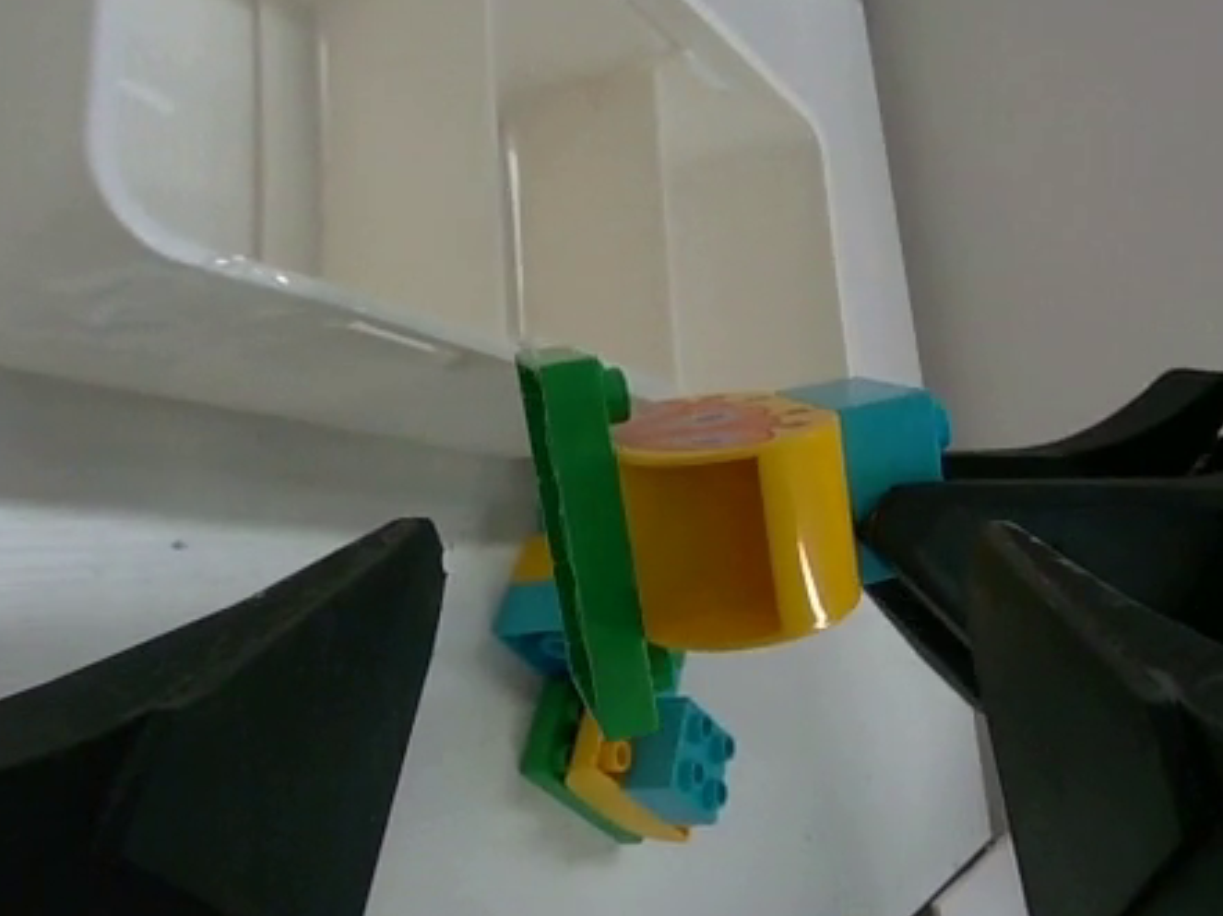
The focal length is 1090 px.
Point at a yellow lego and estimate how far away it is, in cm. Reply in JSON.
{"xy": [737, 499], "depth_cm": 16.4}
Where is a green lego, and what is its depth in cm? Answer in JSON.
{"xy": [571, 394], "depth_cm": 16.6}
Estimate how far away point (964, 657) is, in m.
0.234
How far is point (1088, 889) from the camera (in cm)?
10.0
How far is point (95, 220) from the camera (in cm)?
15.6
